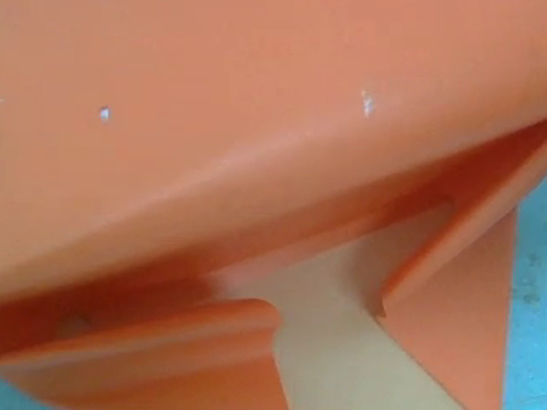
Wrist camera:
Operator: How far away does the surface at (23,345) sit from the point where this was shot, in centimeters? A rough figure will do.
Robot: 12
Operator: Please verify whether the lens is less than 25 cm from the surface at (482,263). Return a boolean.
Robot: True
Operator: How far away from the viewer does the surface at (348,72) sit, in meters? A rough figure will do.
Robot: 0.12
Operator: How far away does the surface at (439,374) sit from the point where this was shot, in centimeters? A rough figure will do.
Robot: 18
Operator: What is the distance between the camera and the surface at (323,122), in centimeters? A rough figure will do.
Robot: 12
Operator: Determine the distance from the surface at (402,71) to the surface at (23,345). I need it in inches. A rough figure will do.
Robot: 3
